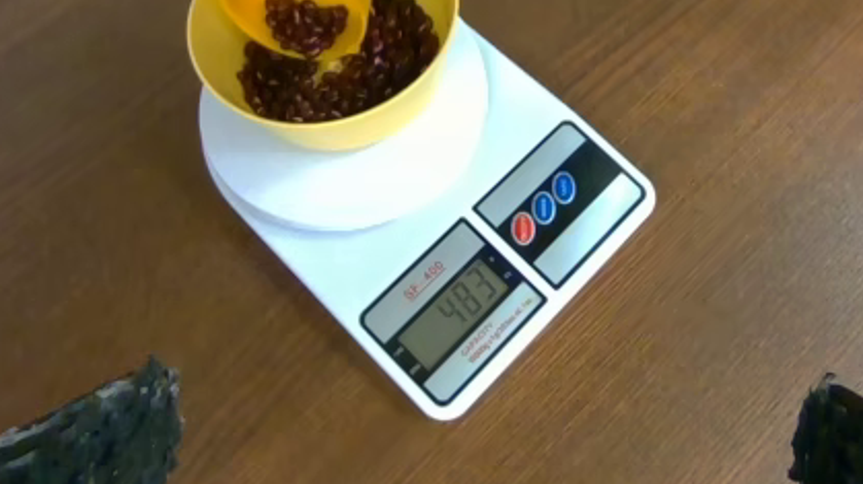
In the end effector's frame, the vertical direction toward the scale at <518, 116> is down.
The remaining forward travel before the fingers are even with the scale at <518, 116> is 9.7 inches.
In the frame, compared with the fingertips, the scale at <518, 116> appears higher.
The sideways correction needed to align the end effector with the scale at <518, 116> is 0.4 inches right.
